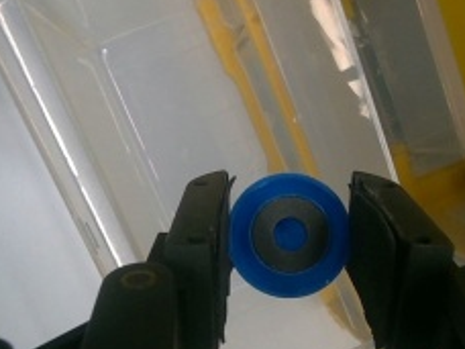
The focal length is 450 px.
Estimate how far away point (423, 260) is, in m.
0.073
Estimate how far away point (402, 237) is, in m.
0.075
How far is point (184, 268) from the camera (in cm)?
7.4
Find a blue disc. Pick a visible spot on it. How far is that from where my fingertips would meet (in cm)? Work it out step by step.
Where the fingertips would meet: pixel (289, 223), depth ~ 11.2 cm
Blue disc: pixel (288, 215), depth ~ 8.8 cm
Ahead = object depth - fingertip depth = 8.8 - 11.2 = -2.4 cm
Right of the fingertips ~ -0.2 cm
Down from the fingertips ~ -0.3 cm
Total distance = sqrt(ahead**2 + right**2 + down**2) = sqrt((-2.4)**2 + (-0.2)**2 + (-0.3)**2) = 2.4 cm
